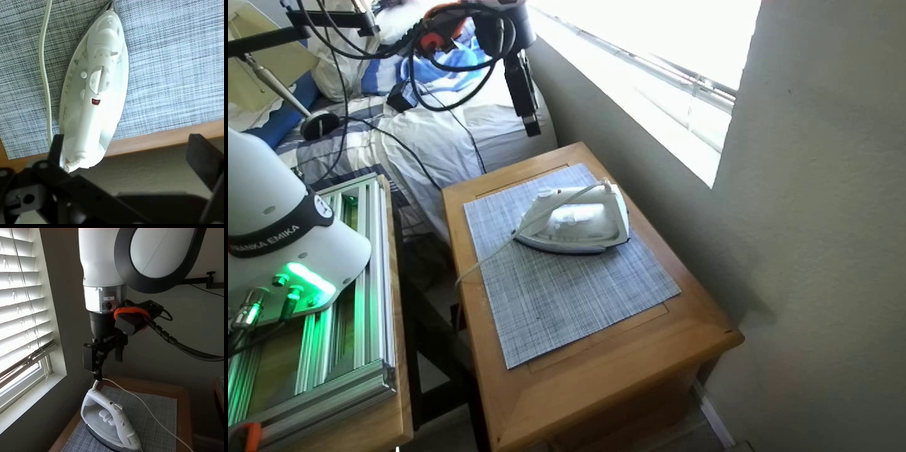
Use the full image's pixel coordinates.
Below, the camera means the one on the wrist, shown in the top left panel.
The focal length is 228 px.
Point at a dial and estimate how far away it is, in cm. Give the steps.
Location: (98, 80)
Opposite edges: (98, 94), (102, 66)
Apparent size = sqrt((102 - 98)^2 + (94 - 66)^2) = 28 px
Real size: about 3.5 cm
Distance = focal length * real size / apparent size = 228 * 3.5 / 28 = 28.5 cm
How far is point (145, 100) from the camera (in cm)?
43.0
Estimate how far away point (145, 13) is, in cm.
36.7
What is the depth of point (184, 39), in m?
0.381
